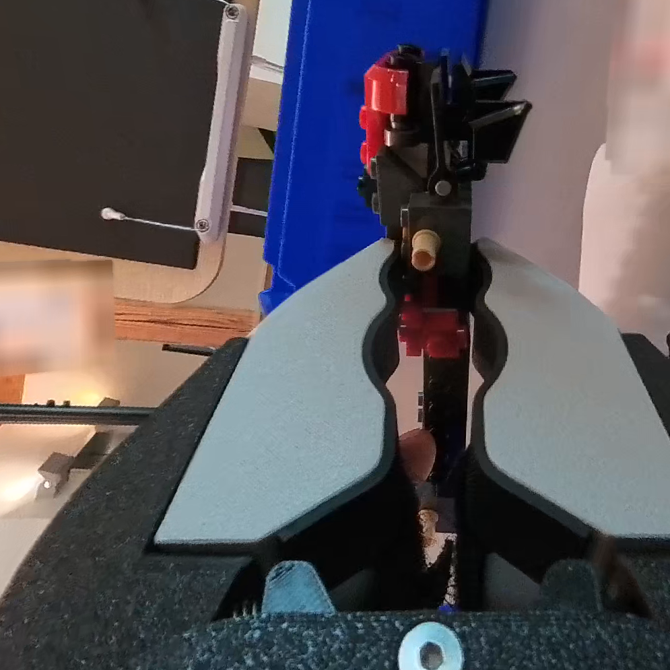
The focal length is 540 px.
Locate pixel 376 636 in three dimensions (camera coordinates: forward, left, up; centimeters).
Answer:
(5.5, -0.5, -2.8)

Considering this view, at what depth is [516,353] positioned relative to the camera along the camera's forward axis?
0.09 meters

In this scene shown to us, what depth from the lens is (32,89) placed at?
0.52 metres

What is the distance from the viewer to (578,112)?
0.20 m

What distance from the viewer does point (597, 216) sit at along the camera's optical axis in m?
0.18

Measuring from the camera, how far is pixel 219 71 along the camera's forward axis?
486 millimetres

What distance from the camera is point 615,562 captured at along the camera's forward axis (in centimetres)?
6.0

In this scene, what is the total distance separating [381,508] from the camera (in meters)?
0.07

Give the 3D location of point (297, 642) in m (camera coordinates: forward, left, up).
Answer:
(0.056, 0.002, -0.028)

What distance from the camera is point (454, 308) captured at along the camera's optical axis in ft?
0.38

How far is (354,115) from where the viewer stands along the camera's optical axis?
293mm

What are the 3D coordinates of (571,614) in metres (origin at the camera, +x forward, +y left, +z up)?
(0.053, -0.024, -0.027)
